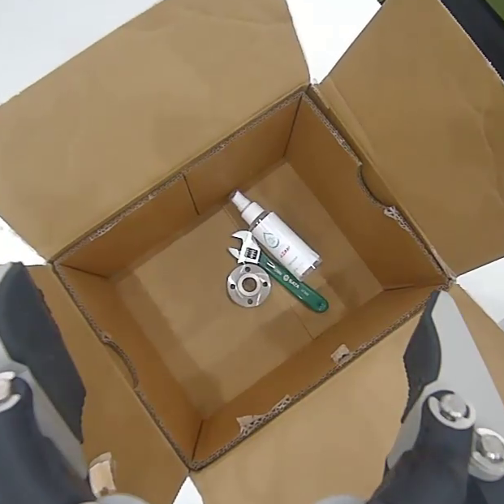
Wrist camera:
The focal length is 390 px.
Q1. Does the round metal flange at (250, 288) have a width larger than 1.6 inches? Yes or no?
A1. yes

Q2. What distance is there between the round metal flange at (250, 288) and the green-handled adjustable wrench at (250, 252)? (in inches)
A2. approx. 1.9 inches

